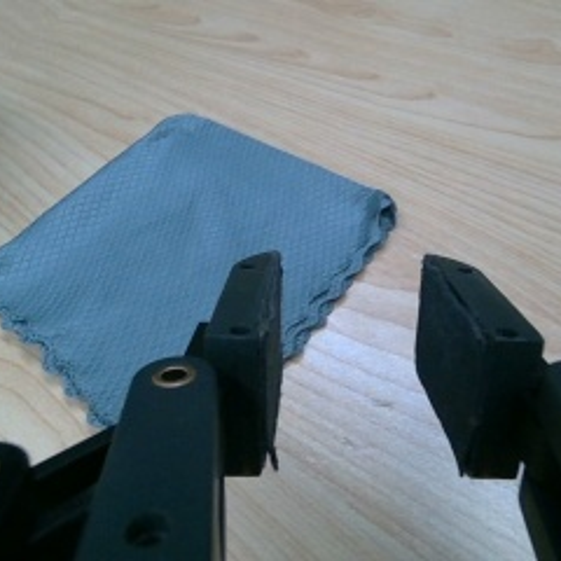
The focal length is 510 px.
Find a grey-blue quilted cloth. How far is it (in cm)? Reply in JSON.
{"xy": [101, 284], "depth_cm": 19.0}
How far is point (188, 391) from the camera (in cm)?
6.4
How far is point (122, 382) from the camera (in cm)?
16.3
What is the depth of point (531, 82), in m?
0.251
